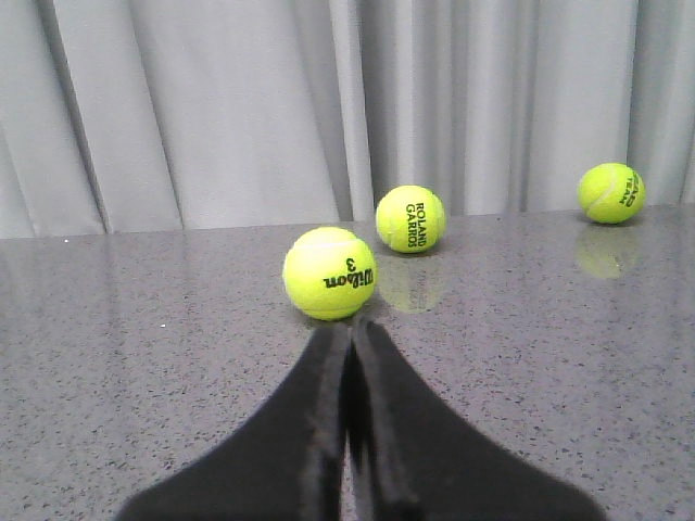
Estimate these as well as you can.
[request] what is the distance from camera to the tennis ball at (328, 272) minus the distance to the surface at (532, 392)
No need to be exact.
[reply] 7 cm.
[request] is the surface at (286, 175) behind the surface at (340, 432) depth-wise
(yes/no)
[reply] Yes.
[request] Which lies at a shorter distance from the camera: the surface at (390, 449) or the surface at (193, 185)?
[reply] The surface at (390, 449).
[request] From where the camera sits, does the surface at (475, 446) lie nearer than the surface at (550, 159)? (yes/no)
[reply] Yes.
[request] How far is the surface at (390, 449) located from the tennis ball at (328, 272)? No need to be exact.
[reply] 30 cm.
